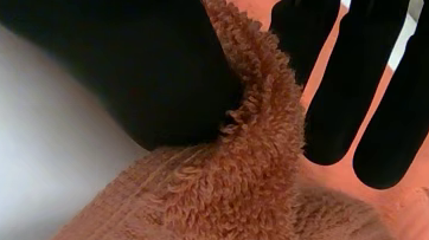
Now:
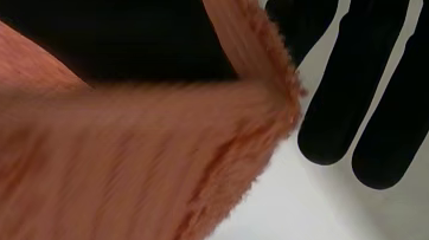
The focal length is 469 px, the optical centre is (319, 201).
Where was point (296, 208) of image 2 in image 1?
out of view
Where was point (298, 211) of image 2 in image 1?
out of view
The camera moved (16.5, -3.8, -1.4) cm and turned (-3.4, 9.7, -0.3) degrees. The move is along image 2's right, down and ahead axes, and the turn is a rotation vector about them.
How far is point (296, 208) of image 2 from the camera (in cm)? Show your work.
In image 1: out of view, so can't triangulate
Depth by eye ≈ 55.3 cm
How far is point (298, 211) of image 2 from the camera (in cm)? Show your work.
In image 1: out of view, so can't triangulate
Depth by eye ≈ 55.2 cm
